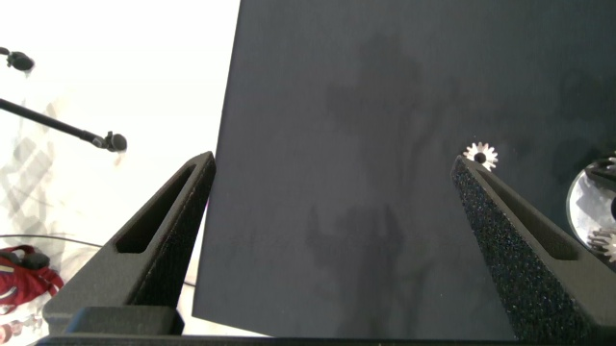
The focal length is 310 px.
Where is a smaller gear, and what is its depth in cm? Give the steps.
Position in the image: (479, 153)
Edge pixels: (470, 146), (497, 162)
Apparent size = √((497 − 470)² + (162 − 146)²) = 31 px
True size ≈ 3.8 cm
Depth = focal length × true size / apparent size = 310 × 3.8 / 31 = 38.0 cm
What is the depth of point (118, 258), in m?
0.074
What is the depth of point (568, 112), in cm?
40.9
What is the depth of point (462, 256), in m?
0.420
